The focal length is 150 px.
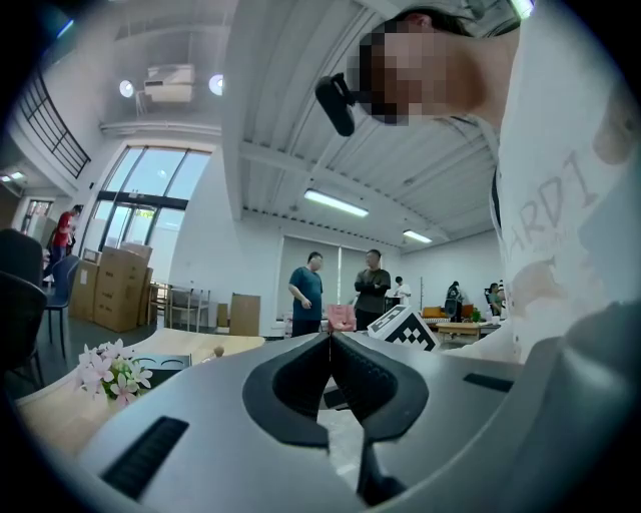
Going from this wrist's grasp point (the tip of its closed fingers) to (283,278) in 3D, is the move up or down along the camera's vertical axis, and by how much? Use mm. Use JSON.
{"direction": "down", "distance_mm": 415}

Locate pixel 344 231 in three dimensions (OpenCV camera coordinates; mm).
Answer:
(597, -795, 4483)

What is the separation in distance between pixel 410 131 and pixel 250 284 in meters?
3.698

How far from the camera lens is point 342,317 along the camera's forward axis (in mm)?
3514

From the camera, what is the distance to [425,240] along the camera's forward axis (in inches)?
145.48

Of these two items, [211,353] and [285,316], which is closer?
[211,353]

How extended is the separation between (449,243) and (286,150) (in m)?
5.060

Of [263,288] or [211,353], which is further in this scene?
[263,288]

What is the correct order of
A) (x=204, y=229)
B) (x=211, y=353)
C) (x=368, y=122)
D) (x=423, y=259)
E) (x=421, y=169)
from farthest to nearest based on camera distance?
(x=423, y=259)
(x=204, y=229)
(x=421, y=169)
(x=368, y=122)
(x=211, y=353)

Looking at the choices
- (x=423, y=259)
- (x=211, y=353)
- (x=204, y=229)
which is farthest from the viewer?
(x=423, y=259)

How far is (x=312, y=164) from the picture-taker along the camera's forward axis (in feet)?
6.689

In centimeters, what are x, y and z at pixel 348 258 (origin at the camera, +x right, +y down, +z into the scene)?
(72.9, -1.1, 458.3)

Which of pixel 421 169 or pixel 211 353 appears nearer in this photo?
pixel 211 353

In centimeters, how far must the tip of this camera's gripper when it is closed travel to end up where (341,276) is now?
431.5

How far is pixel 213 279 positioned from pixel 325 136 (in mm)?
3096

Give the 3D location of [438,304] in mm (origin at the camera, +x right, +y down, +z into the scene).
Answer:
(3475, 1397, 3887)

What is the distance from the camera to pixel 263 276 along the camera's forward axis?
315.1cm

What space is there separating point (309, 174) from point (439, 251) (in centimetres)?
460.6

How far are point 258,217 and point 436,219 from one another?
4.417 meters

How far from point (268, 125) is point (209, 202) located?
2.289m

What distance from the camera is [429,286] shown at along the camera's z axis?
14.036 ft

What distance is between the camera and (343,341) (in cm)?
8.8

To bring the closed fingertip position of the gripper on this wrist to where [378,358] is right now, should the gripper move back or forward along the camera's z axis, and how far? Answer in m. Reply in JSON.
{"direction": "back", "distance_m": 0.045}

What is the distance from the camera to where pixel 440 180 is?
207.5 cm

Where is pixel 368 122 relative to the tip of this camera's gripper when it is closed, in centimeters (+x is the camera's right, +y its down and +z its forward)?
(50.3, -163.7, 126.9)

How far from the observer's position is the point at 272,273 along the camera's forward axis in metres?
3.284

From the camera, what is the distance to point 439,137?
4.421 ft
